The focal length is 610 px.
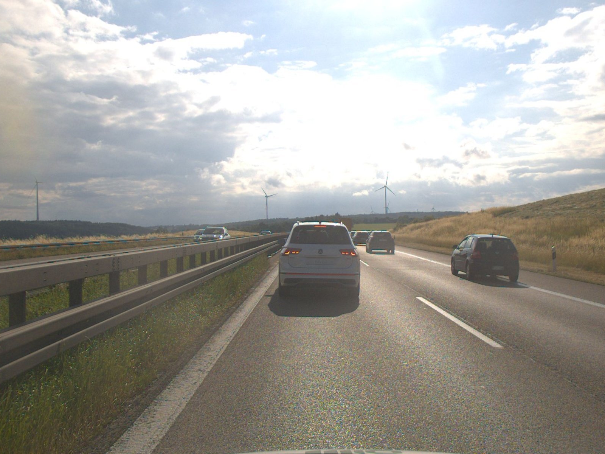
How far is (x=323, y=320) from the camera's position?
1025 cm

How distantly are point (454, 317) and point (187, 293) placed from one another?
478 cm

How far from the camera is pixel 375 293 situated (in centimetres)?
1463

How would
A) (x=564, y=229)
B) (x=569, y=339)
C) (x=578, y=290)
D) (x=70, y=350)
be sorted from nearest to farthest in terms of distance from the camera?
(x=70, y=350)
(x=569, y=339)
(x=578, y=290)
(x=564, y=229)

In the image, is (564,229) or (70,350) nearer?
(70,350)

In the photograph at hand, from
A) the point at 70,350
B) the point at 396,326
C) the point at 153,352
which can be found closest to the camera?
the point at 70,350

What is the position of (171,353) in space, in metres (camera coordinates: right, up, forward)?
(-1.56, -1.45, 7.36)

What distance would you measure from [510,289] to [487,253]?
8.65ft

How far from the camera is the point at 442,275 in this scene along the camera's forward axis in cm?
2131

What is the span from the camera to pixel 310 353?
297 inches

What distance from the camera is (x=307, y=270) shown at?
12672 mm

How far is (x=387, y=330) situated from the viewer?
926 centimetres

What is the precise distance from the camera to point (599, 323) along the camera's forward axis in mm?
10300

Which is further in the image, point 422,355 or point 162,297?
point 162,297

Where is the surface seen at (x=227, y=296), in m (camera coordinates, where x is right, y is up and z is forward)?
(-1.49, -1.31, 12.21)

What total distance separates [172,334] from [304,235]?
17.7 ft

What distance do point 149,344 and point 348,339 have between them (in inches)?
113

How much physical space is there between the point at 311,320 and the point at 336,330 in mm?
1092

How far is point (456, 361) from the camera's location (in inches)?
281

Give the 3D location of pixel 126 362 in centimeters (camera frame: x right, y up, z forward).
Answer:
(-166, -122, 583)

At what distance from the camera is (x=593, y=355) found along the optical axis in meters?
7.53

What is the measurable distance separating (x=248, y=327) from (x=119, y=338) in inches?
123
